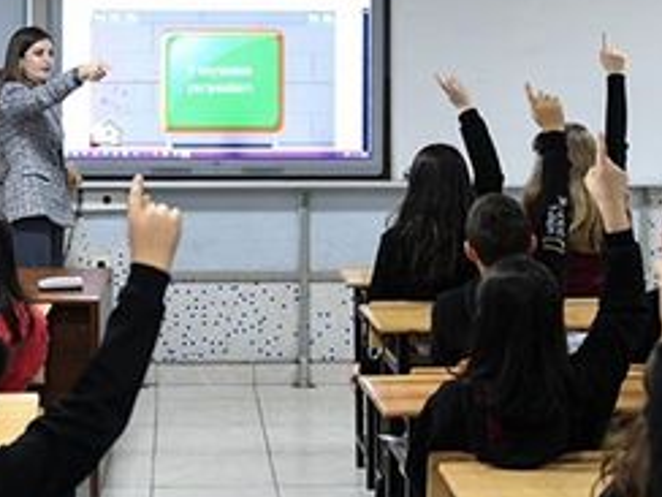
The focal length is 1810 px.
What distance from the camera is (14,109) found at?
22.3ft

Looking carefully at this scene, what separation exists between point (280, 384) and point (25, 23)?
2.18 m

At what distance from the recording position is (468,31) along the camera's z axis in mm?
8959

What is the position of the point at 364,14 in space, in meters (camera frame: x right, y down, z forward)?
(0.17, -1.15, 8.93)

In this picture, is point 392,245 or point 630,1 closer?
point 392,245

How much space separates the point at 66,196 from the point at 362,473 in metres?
1.59

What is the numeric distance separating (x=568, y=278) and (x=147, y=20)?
346cm

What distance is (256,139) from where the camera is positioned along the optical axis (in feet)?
29.5

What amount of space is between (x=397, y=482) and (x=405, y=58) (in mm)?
4563

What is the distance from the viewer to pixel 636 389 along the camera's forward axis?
4610 millimetres

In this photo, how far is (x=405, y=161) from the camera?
9.05m

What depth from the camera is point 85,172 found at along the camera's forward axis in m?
8.87

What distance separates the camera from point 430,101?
8.98m

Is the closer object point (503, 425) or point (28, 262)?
point (503, 425)

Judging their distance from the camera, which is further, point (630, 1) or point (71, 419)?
point (630, 1)

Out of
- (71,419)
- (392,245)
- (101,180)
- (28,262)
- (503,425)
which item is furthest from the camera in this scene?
(101,180)

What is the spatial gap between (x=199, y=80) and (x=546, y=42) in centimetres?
173

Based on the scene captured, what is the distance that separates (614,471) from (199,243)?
6.28m

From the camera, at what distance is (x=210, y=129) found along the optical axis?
29.4 feet

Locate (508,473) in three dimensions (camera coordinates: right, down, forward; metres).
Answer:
(0.35, 0.45, 3.63)

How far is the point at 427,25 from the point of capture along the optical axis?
8.93 m

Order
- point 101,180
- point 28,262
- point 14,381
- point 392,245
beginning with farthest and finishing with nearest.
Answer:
point 101,180, point 28,262, point 392,245, point 14,381

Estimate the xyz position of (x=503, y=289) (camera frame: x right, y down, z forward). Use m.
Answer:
(0.35, 0.08, 3.69)
